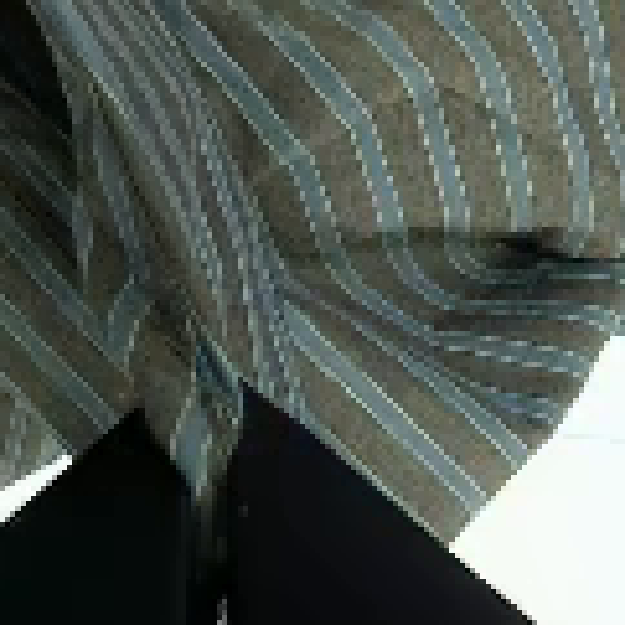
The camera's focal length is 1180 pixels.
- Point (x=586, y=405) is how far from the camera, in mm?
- Approximately 409 mm.
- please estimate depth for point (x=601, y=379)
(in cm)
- Approximately 40.5 cm.
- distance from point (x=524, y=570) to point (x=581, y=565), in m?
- My estimate is 0.020 m.
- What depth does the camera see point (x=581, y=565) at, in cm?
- Approximately 44.0 cm.
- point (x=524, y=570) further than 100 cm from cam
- No.
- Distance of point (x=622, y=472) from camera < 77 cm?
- Yes.
